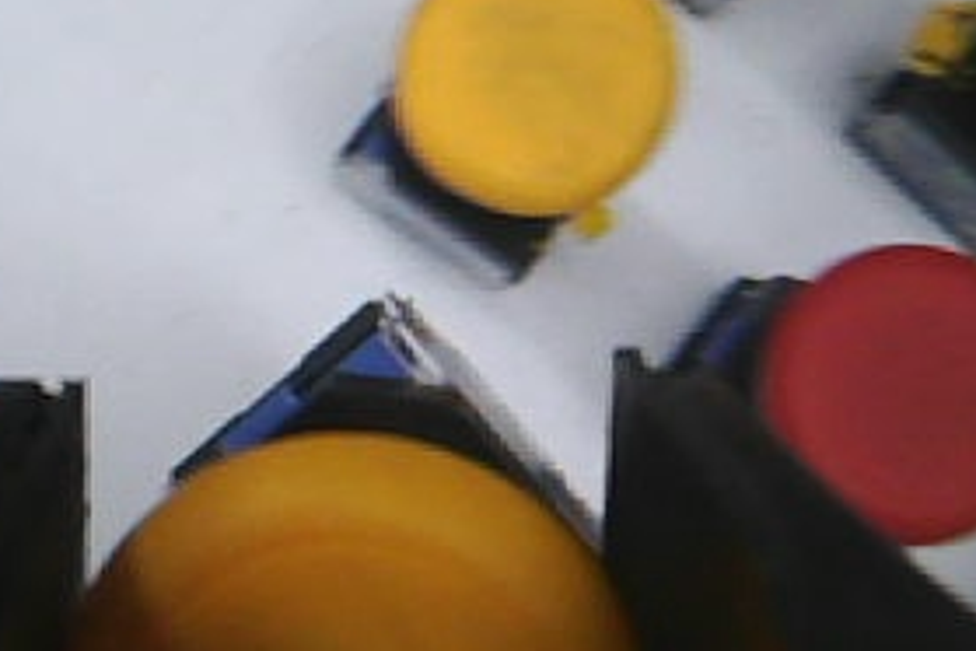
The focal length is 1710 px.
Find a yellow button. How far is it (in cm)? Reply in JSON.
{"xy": [536, 68], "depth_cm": 22.3}
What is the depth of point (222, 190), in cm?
29.4
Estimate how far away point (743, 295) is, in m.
0.271
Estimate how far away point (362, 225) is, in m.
0.294
